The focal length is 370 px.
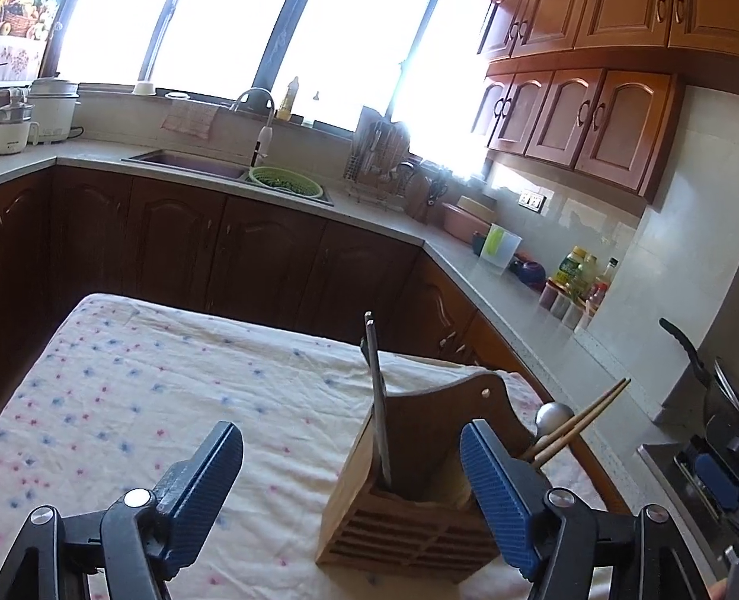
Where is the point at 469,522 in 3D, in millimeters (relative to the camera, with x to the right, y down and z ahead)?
(71, 150, 211)

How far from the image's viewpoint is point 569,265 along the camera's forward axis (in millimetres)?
1220

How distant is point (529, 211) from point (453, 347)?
100.0 cm

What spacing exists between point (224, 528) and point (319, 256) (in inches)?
43.56

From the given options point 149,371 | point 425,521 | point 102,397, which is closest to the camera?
point 425,521

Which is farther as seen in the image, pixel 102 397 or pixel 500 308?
pixel 500 308

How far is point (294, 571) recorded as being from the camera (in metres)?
0.227

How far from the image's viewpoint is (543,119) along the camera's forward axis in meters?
1.180

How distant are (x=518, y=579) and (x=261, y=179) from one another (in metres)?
1.408

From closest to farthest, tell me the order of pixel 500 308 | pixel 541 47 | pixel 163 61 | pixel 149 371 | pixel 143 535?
pixel 143 535 < pixel 149 371 < pixel 500 308 < pixel 541 47 < pixel 163 61

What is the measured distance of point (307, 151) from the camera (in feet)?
5.267

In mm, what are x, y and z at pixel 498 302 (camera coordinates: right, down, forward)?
(344, 4, 939)

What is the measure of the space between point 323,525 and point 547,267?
1.425 m

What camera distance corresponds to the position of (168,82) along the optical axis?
4.774 feet

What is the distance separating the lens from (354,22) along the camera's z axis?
1523mm

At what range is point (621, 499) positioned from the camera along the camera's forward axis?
0.403 meters

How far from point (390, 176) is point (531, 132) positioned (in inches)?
25.26

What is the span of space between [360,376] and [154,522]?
0.447m

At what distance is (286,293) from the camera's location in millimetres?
1323

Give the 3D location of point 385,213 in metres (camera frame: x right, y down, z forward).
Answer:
(0.070, -0.372, 1.546)

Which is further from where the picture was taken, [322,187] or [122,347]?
[322,187]

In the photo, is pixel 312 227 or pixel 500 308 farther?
pixel 312 227

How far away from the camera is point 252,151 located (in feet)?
5.060
